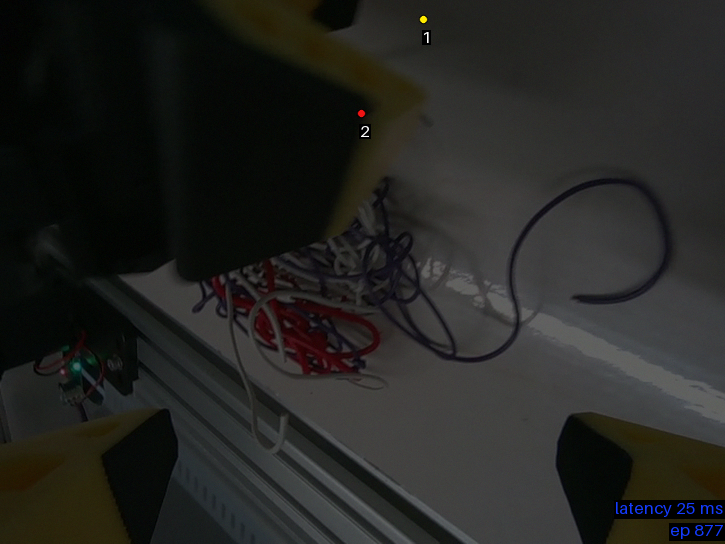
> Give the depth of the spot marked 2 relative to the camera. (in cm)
Around 8.2 centimetres
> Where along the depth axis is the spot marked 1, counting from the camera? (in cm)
Around 14.8 centimetres
